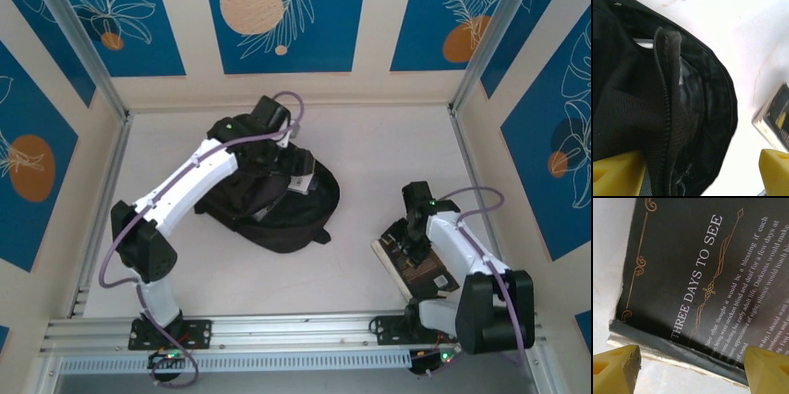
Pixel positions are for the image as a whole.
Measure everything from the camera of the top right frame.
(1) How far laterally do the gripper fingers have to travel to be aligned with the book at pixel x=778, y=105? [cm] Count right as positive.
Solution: +19.6
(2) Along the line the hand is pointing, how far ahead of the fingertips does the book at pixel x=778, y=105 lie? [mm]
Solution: 287
